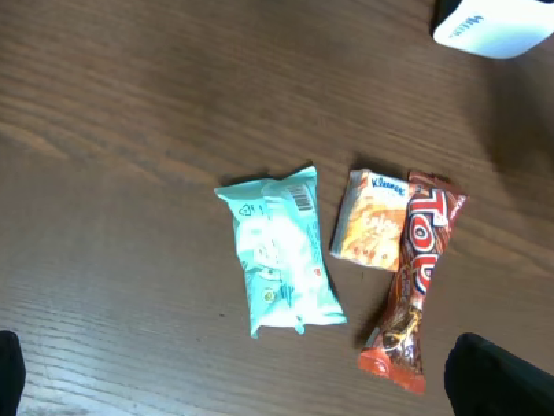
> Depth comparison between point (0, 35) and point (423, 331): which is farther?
point (423, 331)
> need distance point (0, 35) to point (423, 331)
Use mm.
425mm
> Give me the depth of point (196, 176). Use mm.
356mm
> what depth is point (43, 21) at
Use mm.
327mm
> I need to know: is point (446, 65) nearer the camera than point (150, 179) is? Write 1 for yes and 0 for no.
0
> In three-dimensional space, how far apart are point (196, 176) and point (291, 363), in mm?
172mm
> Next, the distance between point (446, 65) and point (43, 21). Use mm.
349mm
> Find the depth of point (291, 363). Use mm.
372mm
